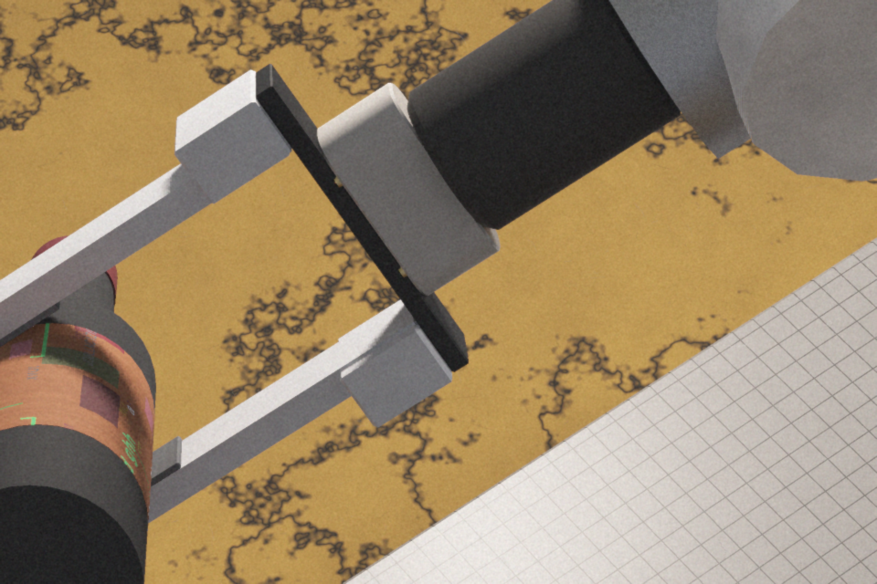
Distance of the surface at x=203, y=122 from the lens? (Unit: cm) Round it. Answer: Somewhere near 95 centimeters.
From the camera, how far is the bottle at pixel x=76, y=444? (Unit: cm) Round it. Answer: Close to 90 centimeters.
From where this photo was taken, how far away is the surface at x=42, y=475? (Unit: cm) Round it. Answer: Depth: 87 centimeters.
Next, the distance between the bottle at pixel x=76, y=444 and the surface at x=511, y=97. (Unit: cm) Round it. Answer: I'd say 16 centimeters.
